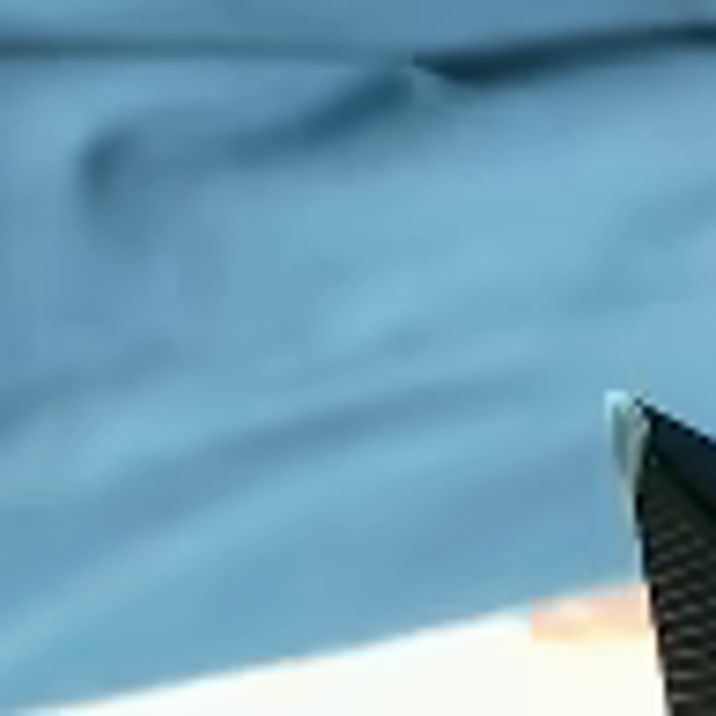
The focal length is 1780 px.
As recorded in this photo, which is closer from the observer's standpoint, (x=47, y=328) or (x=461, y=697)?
(x=47, y=328)

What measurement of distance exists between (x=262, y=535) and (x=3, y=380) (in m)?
0.068

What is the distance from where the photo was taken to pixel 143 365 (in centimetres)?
28.2

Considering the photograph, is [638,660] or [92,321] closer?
[92,321]

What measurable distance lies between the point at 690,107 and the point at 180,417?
0.100 m

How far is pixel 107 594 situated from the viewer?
315 millimetres

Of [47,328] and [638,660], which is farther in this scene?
[638,660]

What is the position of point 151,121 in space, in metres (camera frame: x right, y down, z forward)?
(-0.031, -0.035, 0.261)

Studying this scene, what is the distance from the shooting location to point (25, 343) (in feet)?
0.890

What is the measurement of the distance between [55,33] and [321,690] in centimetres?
15.6

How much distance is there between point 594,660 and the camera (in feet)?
1.255

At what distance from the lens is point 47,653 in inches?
12.55

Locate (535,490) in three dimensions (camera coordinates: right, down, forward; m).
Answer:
(0.034, 0.025, 0.344)

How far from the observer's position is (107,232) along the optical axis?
0.267m

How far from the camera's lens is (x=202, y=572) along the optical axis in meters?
0.322

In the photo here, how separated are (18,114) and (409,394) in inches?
3.75

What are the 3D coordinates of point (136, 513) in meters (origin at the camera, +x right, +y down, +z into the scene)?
(-0.038, 0.027, 0.306)

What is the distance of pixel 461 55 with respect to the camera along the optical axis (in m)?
0.280

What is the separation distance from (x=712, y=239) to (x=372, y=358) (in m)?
0.068

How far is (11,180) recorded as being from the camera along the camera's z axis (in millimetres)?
254

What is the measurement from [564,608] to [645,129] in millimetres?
114
